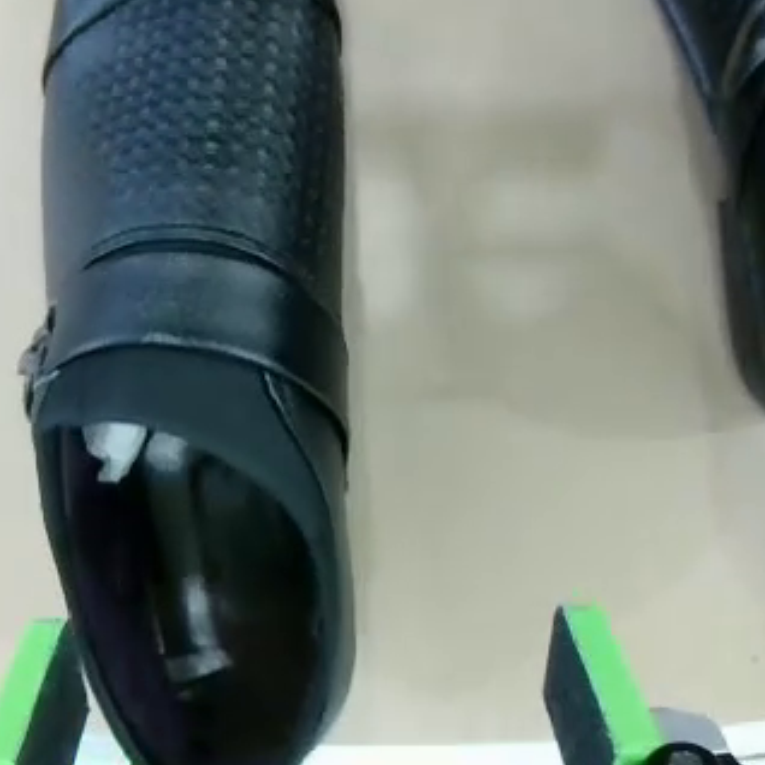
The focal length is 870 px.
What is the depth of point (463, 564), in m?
0.275
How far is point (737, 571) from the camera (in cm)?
26.5
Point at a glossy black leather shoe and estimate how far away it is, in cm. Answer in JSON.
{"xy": [188, 354], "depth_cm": 17.7}
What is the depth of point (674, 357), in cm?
25.1
